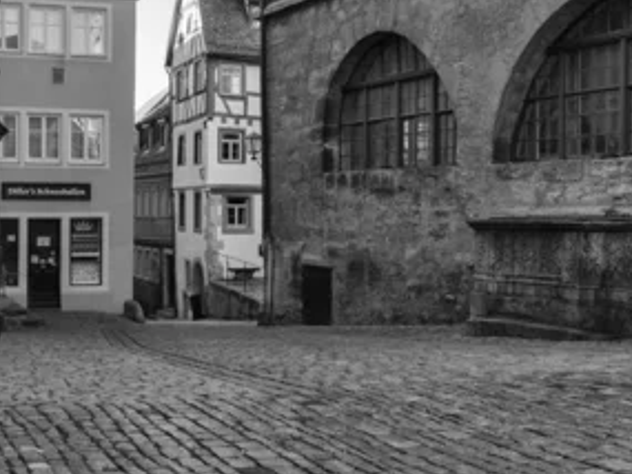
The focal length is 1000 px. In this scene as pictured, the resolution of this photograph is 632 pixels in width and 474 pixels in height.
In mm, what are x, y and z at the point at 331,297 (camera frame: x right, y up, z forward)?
(267, -1119, 18498)

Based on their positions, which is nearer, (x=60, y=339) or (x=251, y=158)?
(x=60, y=339)

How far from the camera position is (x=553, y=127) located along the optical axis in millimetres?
14236

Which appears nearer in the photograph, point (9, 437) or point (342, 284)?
point (9, 437)

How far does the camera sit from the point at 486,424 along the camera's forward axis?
5894 mm

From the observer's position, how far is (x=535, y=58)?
46.5 feet

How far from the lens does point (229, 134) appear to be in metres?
38.1

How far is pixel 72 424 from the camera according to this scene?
5.77 metres

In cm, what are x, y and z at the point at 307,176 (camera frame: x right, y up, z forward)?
(-18, 118, 1931)

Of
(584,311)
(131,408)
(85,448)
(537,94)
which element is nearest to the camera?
(85,448)

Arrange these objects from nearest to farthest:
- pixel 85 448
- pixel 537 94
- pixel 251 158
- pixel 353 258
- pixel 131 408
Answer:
pixel 85 448 < pixel 131 408 < pixel 537 94 < pixel 353 258 < pixel 251 158

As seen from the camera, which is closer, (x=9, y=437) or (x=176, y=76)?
(x=9, y=437)

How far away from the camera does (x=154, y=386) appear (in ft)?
24.2

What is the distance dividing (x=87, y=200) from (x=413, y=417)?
1935cm

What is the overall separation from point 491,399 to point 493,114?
8.54 m

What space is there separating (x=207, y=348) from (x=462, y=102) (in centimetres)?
601

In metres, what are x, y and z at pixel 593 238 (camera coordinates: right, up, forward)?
(3.10, -0.01, 11.74)

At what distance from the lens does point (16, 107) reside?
23.7 metres

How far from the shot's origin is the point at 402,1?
53.7 ft

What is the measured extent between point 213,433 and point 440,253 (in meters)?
10.7

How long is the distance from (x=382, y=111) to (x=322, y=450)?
13.0 m

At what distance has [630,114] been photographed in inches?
514

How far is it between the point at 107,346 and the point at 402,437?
7.20 meters
